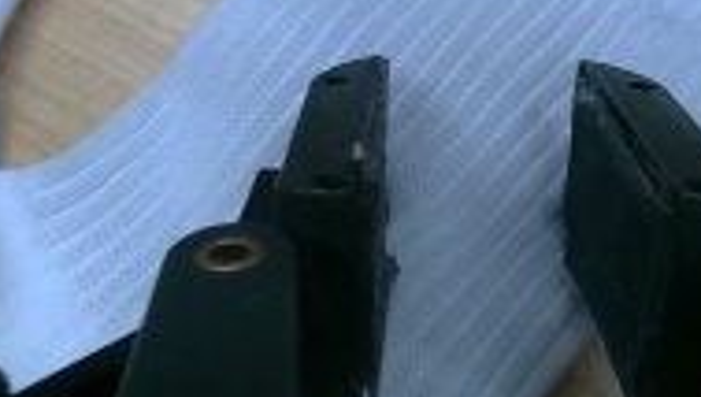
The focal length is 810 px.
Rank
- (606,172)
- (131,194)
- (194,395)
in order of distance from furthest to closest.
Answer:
(131,194) > (606,172) > (194,395)

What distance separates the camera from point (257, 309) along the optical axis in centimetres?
6.4

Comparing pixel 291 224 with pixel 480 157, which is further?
pixel 480 157

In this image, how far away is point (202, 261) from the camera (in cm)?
6.9

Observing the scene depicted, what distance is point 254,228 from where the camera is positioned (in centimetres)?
7.3

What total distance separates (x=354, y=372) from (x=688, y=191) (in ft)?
0.11

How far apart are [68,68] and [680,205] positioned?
0.311 feet

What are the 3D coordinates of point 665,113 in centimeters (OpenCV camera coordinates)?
(3.3, -0.9, 8.1)

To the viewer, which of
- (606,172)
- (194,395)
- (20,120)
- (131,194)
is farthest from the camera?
(20,120)

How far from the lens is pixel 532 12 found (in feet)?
0.35

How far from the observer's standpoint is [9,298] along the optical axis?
3.83 inches

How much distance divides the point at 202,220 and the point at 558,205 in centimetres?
4.3

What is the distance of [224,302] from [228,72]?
0.156ft

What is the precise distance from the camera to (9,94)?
0.411 feet

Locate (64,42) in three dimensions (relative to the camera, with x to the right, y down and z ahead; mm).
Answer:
(-44, -25, 128)

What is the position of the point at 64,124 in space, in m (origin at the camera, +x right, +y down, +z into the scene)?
(-0.042, -0.011, 0.123)

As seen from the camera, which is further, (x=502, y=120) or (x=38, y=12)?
(x=38, y=12)

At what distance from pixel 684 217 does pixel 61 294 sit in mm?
69

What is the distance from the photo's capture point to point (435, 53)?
0.340ft

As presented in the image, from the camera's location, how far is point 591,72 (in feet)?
0.30

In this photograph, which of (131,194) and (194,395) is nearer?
(194,395)

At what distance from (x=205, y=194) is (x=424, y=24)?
36mm

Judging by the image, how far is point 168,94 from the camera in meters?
0.11
